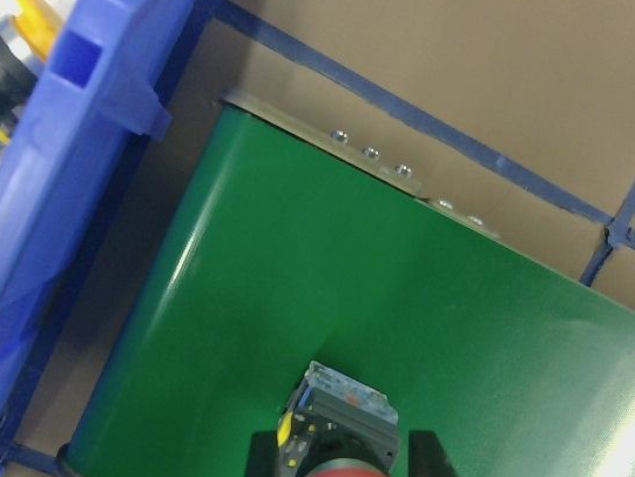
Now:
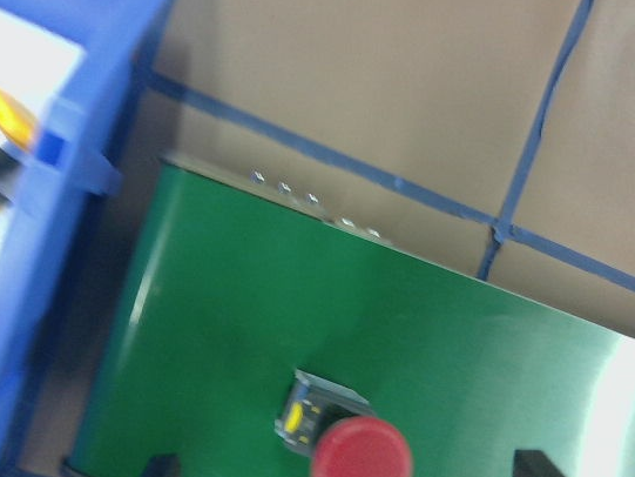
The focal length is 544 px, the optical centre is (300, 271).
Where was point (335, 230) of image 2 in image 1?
[430, 213]
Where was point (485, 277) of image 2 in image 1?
[588, 289]
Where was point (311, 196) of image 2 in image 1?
[393, 168]
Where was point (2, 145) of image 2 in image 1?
[25, 59]
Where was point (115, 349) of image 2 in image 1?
[140, 331]
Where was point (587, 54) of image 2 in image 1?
out of view
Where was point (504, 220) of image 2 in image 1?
[621, 221]
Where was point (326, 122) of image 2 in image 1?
[423, 78]
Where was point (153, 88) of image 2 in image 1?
[220, 19]
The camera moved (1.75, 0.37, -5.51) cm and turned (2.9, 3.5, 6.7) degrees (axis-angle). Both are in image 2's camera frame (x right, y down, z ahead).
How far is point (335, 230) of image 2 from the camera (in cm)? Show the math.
Match in image 1: (430, 213)
Lens distortion: small
With the camera's turn undone = (430, 213) rotated by (-2.9, -3.5, -6.7) degrees = (389, 229)
Shift in x = 389 - 335 = 54 px
Pixels from centre = 389 - 300 = 89 px
Depth = (focal length * move right - pixels from centre * move ahead) / shift = (544 * 1.75 - 89 * (-5.51)) / 54 = (952 - (-490.39)) / 54 = 1442.39 / 54 = 26.7 cm
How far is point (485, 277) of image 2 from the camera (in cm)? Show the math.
Match in image 1: (588, 289)
Lens distortion: small
With the camera's turn undone = (588, 289) rotated by (-2.9, -3.5, -6.7) degrees = (549, 285)
Shift in x = 549 - 485 = 64 px
Pixels from centre = 549 - 300 = 249 px
Depth = (focal length * move right - pixels from centre * move ahead) / shift = (544 * 1.75 - 249 * (-5.51)) / 64 = (952 - (-1371.99)) / 64 = 2323.99 / 64 = 36.3 cm
